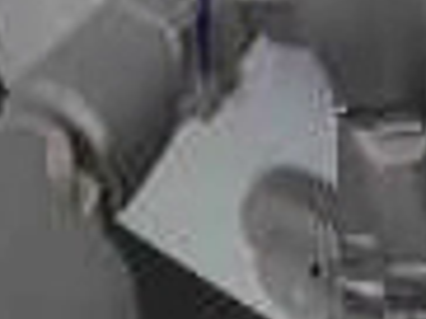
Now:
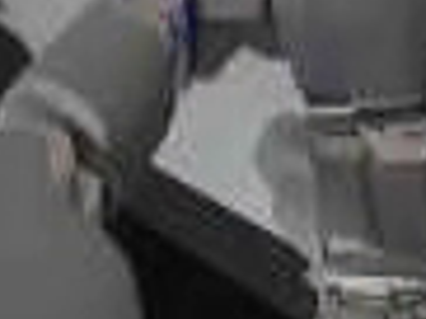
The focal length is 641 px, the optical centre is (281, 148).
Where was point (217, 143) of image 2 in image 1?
[204, 196]
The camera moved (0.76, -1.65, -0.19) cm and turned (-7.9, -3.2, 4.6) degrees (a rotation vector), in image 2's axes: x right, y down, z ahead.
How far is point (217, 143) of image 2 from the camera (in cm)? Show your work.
Same point in image 1: (204, 196)
Lens distortion: too large to triangulate
Depth ≈ 27.0 cm
